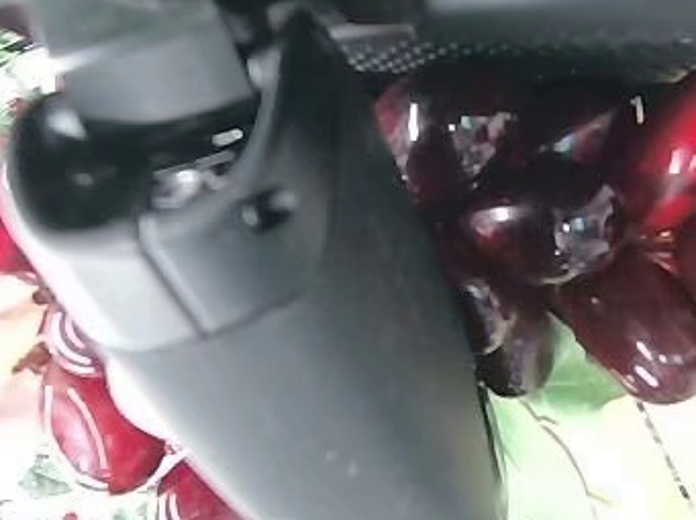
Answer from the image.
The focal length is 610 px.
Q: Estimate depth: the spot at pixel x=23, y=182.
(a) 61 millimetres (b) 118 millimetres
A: (a) 61 millimetres
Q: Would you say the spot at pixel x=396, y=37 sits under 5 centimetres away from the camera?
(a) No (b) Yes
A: (a) No
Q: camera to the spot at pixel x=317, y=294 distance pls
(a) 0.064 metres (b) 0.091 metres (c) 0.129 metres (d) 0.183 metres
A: (a) 0.064 metres
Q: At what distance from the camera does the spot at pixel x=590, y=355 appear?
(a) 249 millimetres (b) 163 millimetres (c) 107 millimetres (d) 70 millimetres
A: (c) 107 millimetres
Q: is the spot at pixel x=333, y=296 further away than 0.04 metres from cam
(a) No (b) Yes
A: (b) Yes
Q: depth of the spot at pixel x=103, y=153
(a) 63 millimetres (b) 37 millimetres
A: (a) 63 millimetres
